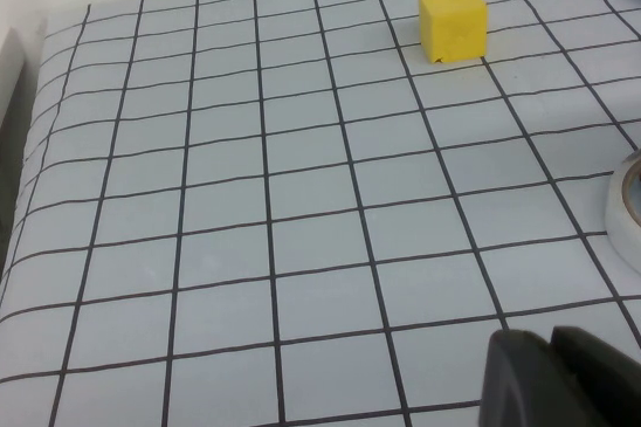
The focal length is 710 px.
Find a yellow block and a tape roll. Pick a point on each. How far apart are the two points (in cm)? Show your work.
Yellow block: at (452, 12), depth ~ 43.9 cm
Tape roll: at (624, 195), depth ~ 33.2 cm
Gap across the image ~ 12.5 cm
Depth gap = 43.9 - 33.2 = 10.7 cm
Total distance = sqrt(gap across the image**2 + depth gap**2) = sqrt(12.5**2 + 10.7**2) = 16.5 cm
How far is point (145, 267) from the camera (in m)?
0.355
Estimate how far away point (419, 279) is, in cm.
32.5
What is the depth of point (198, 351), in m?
0.310
